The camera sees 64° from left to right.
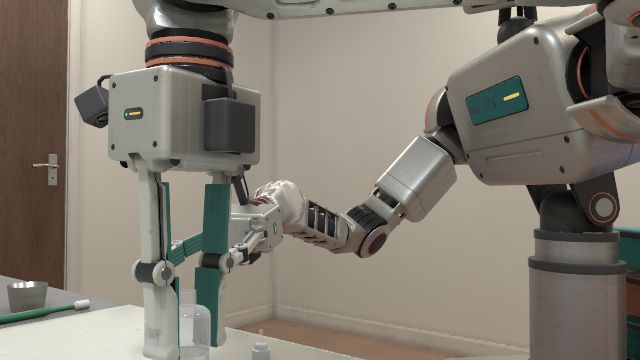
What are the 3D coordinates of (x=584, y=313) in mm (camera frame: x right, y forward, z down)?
(448, 868, 226)

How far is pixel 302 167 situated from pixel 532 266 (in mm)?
2684

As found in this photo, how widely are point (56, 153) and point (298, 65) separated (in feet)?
5.656

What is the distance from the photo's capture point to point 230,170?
383mm

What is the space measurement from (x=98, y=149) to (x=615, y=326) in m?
2.475

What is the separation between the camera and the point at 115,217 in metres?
2.738

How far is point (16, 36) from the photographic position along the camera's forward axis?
7.739 feet

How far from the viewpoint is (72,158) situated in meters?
2.544

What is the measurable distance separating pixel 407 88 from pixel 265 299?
5.792 feet

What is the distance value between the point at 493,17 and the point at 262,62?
5.285 ft

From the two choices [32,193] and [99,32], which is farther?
[99,32]

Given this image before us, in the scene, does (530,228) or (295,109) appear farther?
(295,109)

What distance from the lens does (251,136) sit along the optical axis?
0.360 meters

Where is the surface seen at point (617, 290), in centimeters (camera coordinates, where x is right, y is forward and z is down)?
(50.7, 87.4, 18.8)

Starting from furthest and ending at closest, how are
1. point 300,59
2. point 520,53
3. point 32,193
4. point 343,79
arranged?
point 300,59
point 343,79
point 32,193
point 520,53

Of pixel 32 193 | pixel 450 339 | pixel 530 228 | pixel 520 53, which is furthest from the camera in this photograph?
pixel 450 339

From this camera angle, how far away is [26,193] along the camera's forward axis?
2384mm

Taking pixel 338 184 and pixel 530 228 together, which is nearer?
pixel 530 228

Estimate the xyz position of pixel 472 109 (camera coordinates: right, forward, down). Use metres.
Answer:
(0.301, 1.014, -0.139)

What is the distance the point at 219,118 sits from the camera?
1.119ft

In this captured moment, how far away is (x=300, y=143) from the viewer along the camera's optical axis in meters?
3.581

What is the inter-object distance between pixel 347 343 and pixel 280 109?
1678mm

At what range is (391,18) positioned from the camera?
3163 mm
